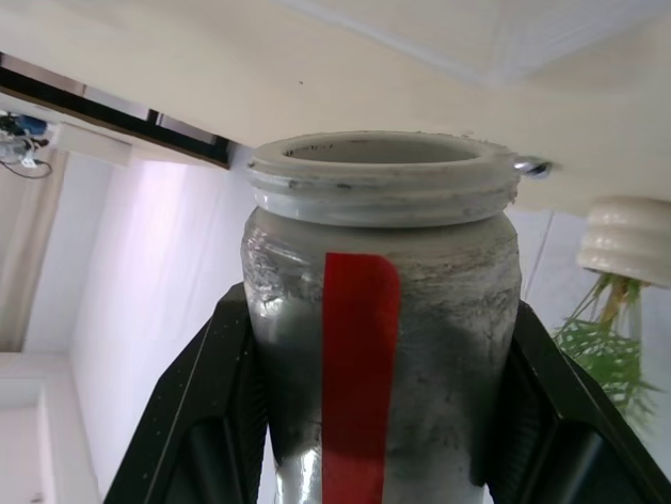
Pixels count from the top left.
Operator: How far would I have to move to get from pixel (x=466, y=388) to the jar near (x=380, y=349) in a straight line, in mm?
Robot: As the crow flies, pixel (x=466, y=388) to the jar near (x=380, y=349) is 15 millimeters.
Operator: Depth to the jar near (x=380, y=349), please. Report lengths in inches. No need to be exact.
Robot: The camera sees the jar near (x=380, y=349) at a depth of 2 inches.
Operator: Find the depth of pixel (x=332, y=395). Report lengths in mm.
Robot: Pixel (x=332, y=395) has a depth from the camera of 62 millimeters.
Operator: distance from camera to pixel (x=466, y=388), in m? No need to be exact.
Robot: The distance from the camera to pixel (x=466, y=388) is 0.06 meters.
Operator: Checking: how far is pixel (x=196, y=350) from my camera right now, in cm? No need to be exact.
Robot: Along the camera's viewing axis, pixel (x=196, y=350) is 7 centimeters out.
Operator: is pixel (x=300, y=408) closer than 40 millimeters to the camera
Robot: no
